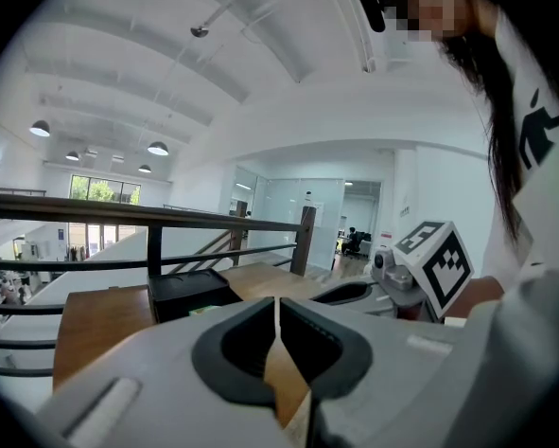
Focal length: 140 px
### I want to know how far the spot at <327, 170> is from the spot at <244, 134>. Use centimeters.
around 213.5 cm

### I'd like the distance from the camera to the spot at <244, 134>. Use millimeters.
around 2547 mm

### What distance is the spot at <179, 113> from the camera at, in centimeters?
around 261.3 cm

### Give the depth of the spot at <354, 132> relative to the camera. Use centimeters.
around 148.8 cm

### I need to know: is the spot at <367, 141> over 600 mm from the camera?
yep

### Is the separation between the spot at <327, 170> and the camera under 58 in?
nope

